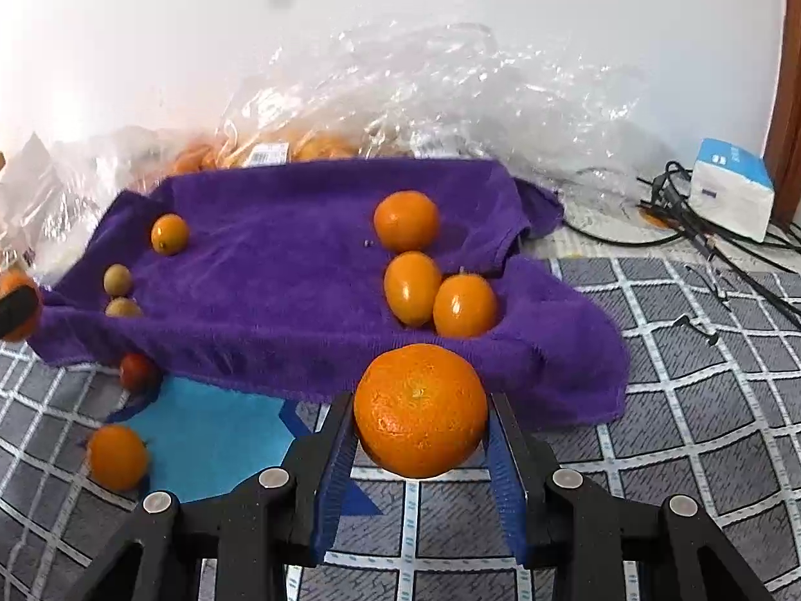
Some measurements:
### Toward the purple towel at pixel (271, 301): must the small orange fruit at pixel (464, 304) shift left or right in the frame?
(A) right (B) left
(B)

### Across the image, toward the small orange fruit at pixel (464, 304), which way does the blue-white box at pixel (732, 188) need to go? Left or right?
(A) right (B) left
(B)

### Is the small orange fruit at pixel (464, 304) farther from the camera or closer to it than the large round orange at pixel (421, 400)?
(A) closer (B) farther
(B)

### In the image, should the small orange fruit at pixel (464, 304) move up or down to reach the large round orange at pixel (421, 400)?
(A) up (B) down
(B)

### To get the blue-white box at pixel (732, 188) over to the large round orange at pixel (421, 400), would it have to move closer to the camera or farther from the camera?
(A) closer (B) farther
(A)

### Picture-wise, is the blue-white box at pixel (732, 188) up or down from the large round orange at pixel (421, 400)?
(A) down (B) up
(B)

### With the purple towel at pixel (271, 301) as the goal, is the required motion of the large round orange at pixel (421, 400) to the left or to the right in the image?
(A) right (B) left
(B)

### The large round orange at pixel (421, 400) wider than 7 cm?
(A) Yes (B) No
(B)

